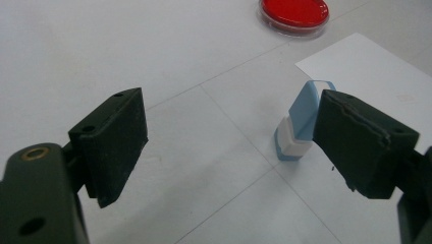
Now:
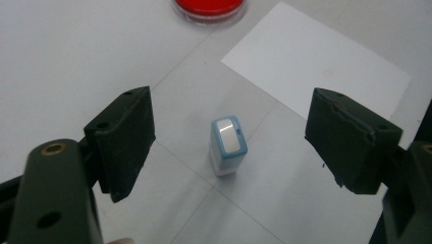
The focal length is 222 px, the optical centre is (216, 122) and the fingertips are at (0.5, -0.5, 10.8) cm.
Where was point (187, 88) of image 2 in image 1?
[261, 78]
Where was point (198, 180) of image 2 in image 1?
[258, 157]
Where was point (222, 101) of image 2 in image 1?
[293, 95]
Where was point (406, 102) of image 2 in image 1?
out of view
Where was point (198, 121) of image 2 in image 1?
[267, 106]
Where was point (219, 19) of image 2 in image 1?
[299, 31]
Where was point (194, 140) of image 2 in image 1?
[260, 121]
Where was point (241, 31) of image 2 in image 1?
[318, 46]
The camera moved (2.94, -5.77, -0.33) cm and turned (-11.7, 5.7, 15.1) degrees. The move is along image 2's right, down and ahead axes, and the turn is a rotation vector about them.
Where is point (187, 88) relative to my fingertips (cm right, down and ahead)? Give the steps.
Match in image 1: (261, 78)
Lens distortion: small
Corrected for the turn = (261, 78) rotated by (11.7, -5.7, -15.1) degrees = (221, 21)
Parallax in y = 21 - 88 = -67 px
Pixels from centre = 21 - 122 = -101 px
Depth = (focal length * move down - pixels from centre * move ahead) / parallax = (222 * (-5.77) - (-101) * (-0.33)) / (-67) = (-1280.94 - 33.33) / (-67) = -1314.27 / (-67) = 19.6 cm
Right of the camera = (x - centre x) * depth / focal length = (187 - 216) * 19.6 / 222 = -2.6 cm
Down from the camera = (y - centre y) * depth / focal length = (88 - 122) * 19.6 / 222 = -3.0 cm
From the fingertips = (right, down, depth) - fingertips = (-2.6, -3.0, 19.6) - (0.5, -0.5, 10.8) = (-3.1, -2.5, 8.8) cm
If I closed now, would that point be between the fingertips? no
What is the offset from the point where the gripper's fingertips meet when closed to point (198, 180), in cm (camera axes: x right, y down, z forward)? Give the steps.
Match in image 1: (258, 157)
Lens distortion: small
Corrected for the turn = (258, 157) rotated by (11.7, -5.7, -15.1) degrees = (237, 103)
Parallax in y = 103 - 180 = -77 px
Pixels from centre = 103 - 122 = -19 px
Depth = (focal length * move down - pixels from centre * move ahead) / parallax = (222 * (-5.77) - (-19) * (-0.33)) / (-77) = (-1280.94 - 6.27) / (-77) = -1287.21 / (-77) = 16.7 cm
Right of the camera = (x - centre x) * depth / focal length = (198 - 216) * 16.7 / 222 = -1.4 cm
Down from the camera = (y - centre y) * depth / focal length = (180 - 122) * 16.7 / 222 = 4.4 cm
From the fingertips = (right, down, depth) - fingertips = (-1.4, 4.4, 16.7) - (0.5, -0.5, 10.8) = (-1.9, 4.9, 5.9) cm
If I closed now, would that point be between the fingertips? no
